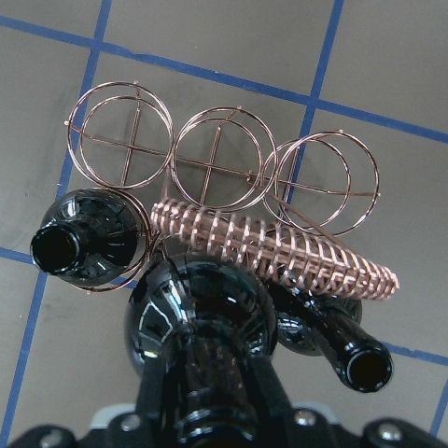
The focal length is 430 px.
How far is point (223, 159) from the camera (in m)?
0.464
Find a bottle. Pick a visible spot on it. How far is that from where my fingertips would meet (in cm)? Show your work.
Where the fingertips would meet: pixel (206, 383), depth ≈ 16.0 cm
Bottle: pixel (85, 243), depth ≈ 22.0 cm
Forward = object depth - fingertip depth = 22.0 - 16.0 = 6.0 cm
Right of the fingertips ≈ -5.8 cm
Down from the fingertips ≈ -4.9 cm
Straight-line distance = sqrt(forward^2 + right^2 + down^2) = sqrt(6.0^2 + (-5.8)^2 + (-4.9)^2) = 9.7 cm
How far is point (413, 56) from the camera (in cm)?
45.8
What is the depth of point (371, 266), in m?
0.156
